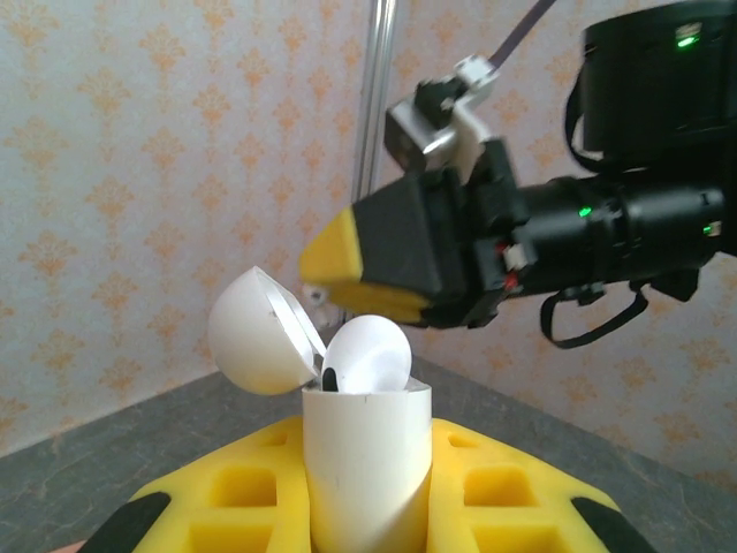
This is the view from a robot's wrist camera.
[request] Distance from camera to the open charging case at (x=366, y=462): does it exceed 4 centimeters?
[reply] yes
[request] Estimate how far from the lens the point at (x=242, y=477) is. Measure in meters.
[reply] 0.075 meters
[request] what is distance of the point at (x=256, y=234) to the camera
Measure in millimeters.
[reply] 761 millimeters
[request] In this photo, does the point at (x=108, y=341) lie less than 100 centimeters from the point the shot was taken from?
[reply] yes
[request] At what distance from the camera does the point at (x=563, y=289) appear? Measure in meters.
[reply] 0.224 meters
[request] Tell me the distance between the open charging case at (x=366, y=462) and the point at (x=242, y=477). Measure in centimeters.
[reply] 2.2 centimeters
